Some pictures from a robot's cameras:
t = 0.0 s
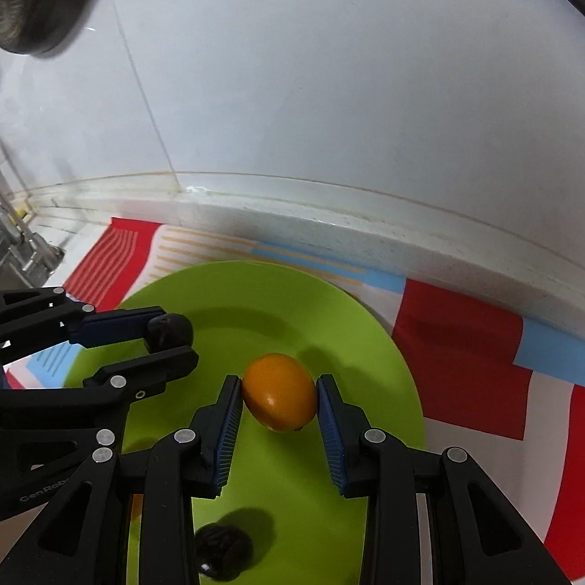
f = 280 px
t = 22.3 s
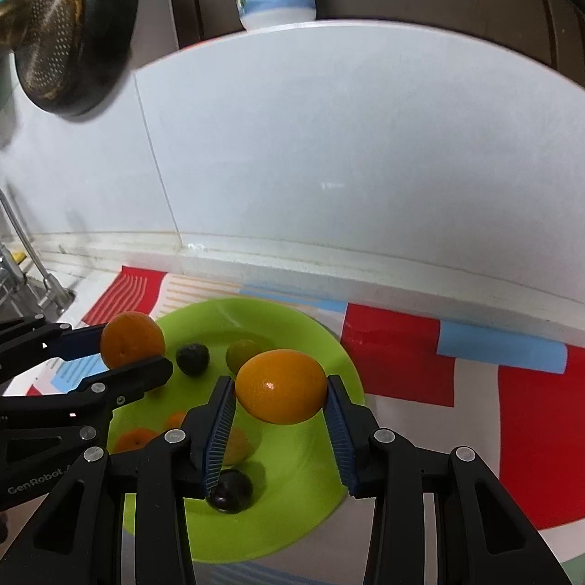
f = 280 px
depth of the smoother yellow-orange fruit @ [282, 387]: 10.1 centimeters
